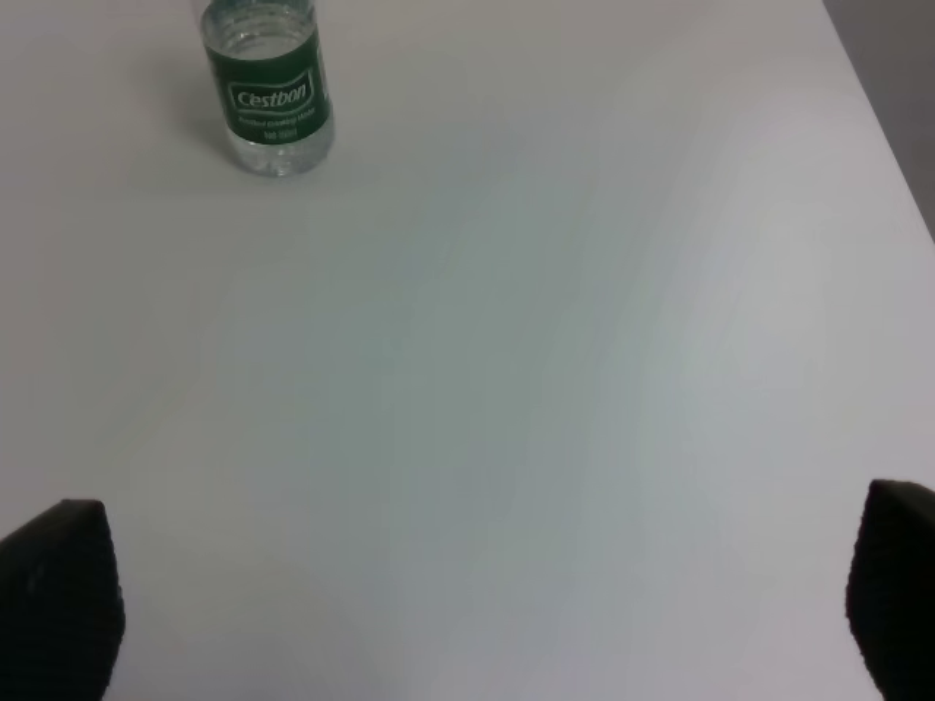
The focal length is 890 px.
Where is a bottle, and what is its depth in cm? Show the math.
Pixel: (268, 89)
Edge pixels: (217, 93), (324, 76)
Apparent span = √((324 − 217)² + (93 − 76)²) = 108 px
Real span ≈ 5.4 cm
Distance = focal length × real span ÷ apparent span = 890 × 5.4 ÷ 108 = 44.5 cm
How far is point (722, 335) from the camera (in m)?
0.435
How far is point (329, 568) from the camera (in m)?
0.349
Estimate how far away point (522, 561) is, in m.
0.355
